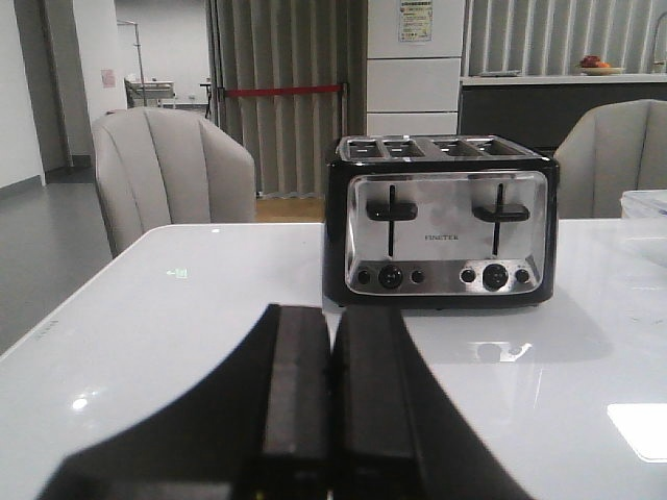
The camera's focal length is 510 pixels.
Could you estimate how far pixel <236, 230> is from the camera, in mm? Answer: It's about 910 mm away.
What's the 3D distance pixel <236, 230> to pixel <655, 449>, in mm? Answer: My estimate is 692 mm.
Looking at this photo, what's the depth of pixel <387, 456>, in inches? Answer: Roughly 2.8 in from the viewpoint.
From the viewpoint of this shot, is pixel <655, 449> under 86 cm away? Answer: yes
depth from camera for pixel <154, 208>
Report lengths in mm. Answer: Looks like 1545 mm.
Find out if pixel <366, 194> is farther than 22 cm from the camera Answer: yes
